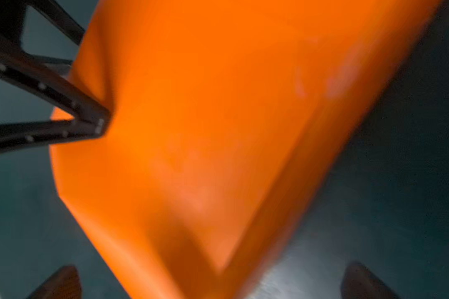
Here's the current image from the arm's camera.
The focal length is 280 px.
(1) Could you work out the full three-part move from my fingertips to the sheet near 252,74?
a. 1.7 centimeters to the right; 5.9 centimeters up; 3.3 centimeters forward b. 1.7 centimeters to the right; 5.9 centimeters down; 3.3 centimeters forward
Solution: a
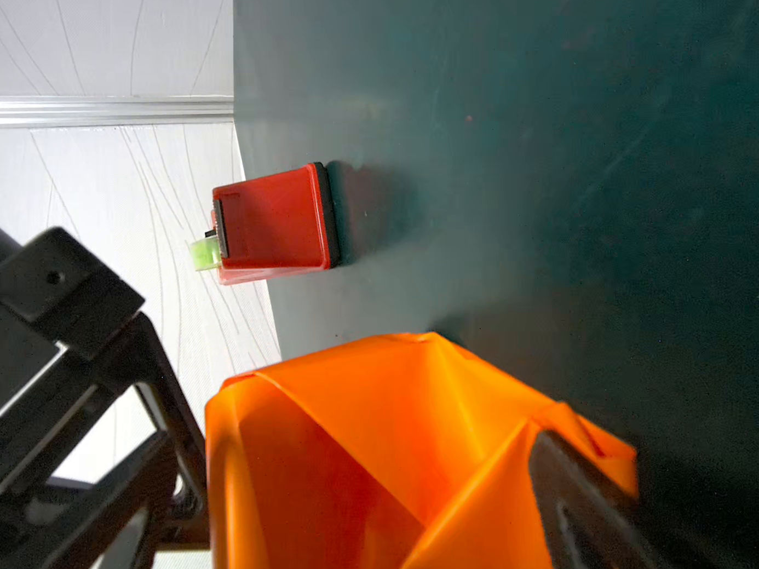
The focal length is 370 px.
(2) Could you work out the full three-part move from my fingertips to the red tape dispenser near 275,218?
a. 4.5 centimeters to the right; 0.8 centimeters up; 13.0 centimeters forward b. 4.5 centimeters to the left; 0.8 centimeters up; 13.0 centimeters forward
Solution: b
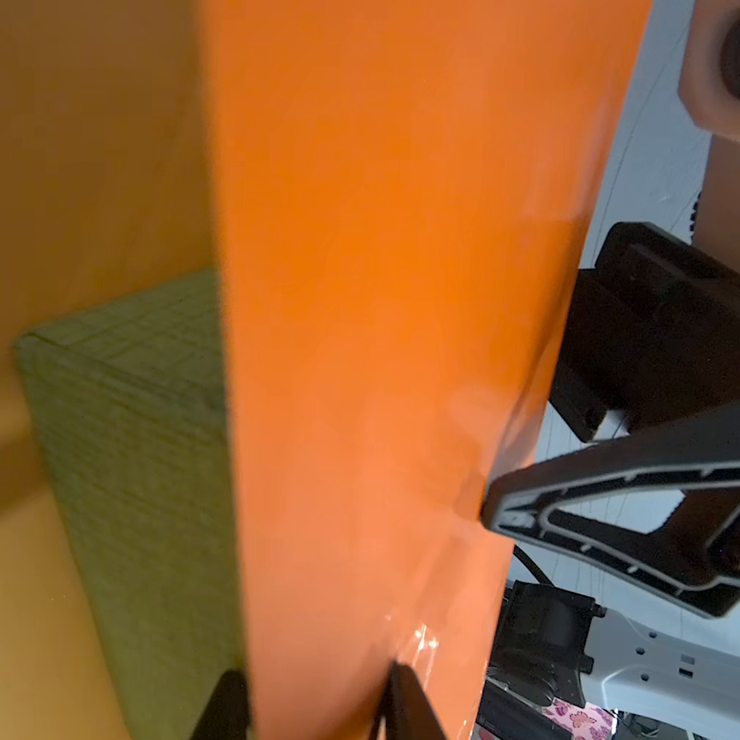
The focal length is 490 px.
(3) Could you work out the full three-part move from my fingertips to the gift box near 130,470?
a. 3.1 centimeters to the left; 4.4 centimeters up; 1.0 centimeters forward b. 3.1 centimeters to the right; 4.4 centimeters down; 1.0 centimeters forward c. 3.1 centimeters to the right; 4.4 centimeters up; 1.0 centimeters forward d. 3.1 centimeters to the left; 4.4 centimeters down; 1.0 centimeters forward
Solution: a
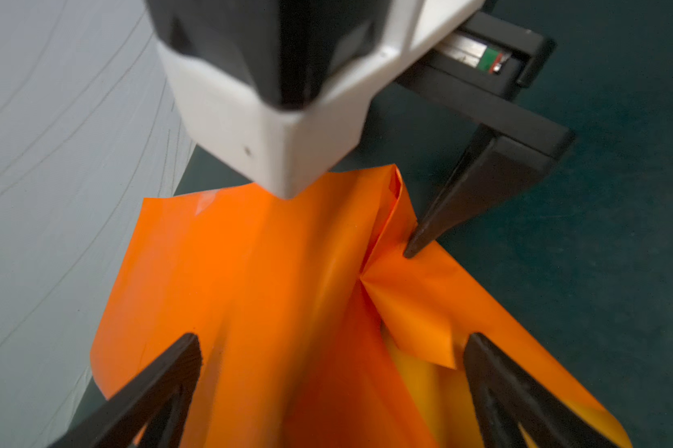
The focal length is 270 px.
(4) Could you work out the full three-part move from my fingertips to the gift box near 423,383?
a. 4.1 centimeters to the left; 3.7 centimeters up; 1.2 centimeters forward b. 4.1 centimeters to the right; 3.7 centimeters down; 1.2 centimeters forward c. 4.1 centimeters to the right; 3.7 centimeters up; 1.2 centimeters forward d. 4.1 centimeters to the left; 3.7 centimeters down; 1.2 centimeters forward
Solution: b
